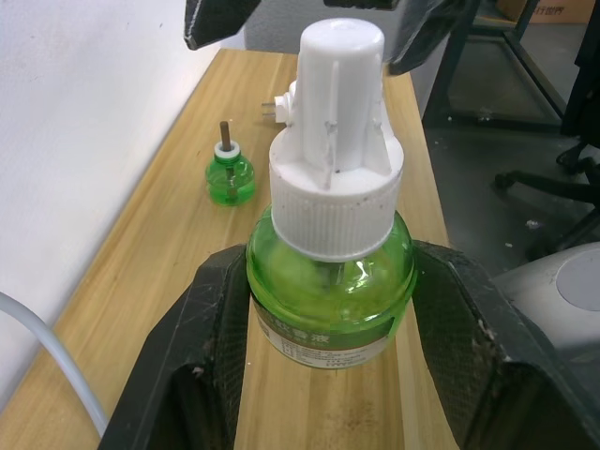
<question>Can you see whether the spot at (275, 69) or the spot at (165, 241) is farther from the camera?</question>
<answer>spot at (275, 69)</answer>
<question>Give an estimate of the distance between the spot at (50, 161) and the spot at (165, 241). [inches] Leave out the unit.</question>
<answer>3.6</answer>
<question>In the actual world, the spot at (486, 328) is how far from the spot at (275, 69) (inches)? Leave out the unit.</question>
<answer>18.8</answer>
